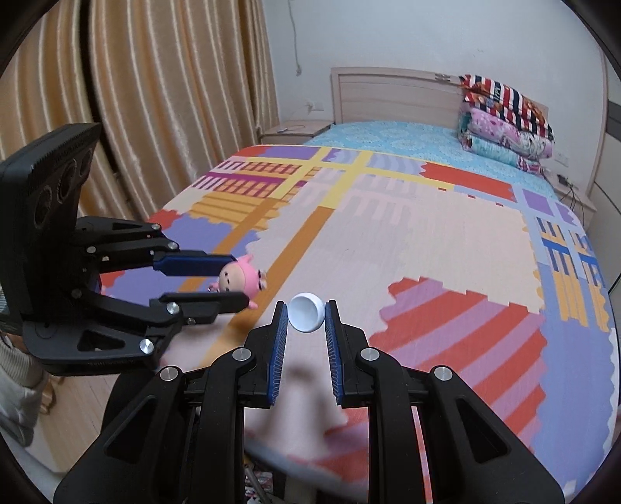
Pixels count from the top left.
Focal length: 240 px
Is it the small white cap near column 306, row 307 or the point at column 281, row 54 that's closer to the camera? The small white cap near column 306, row 307.
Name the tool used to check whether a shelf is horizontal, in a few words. A spirit level
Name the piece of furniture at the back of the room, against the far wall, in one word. Bed
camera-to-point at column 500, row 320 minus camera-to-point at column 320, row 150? -30.3 cm.
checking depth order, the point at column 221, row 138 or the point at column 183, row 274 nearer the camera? The point at column 183, row 274.
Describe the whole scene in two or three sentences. Two black grippers are over a table with a colorful patterned surface in a bedroom. The nearer one holds a small white round object, and the one on the left holds a small pink toy. Behind the table are a bed with a blue patterned cover, a stack of pillows, and long golden-beige curtains.
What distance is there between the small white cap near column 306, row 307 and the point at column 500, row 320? 18.8 cm.
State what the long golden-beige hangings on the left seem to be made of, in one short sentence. They seem to be made of fabric.
